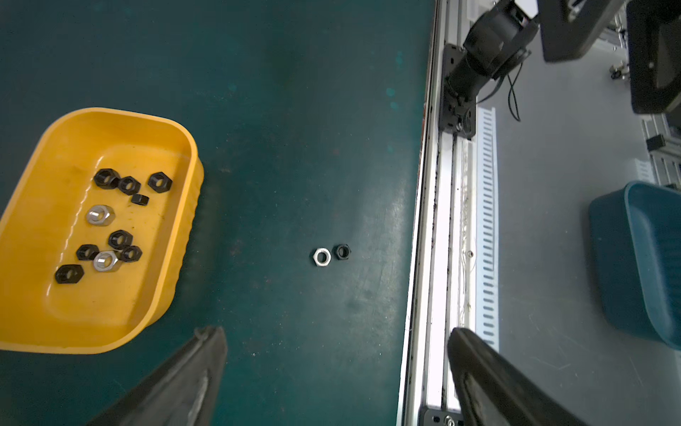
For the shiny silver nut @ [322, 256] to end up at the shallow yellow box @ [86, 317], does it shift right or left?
left
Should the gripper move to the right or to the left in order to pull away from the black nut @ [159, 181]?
right
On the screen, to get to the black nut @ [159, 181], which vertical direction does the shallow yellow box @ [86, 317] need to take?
up
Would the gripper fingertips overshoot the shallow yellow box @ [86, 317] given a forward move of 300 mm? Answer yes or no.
yes
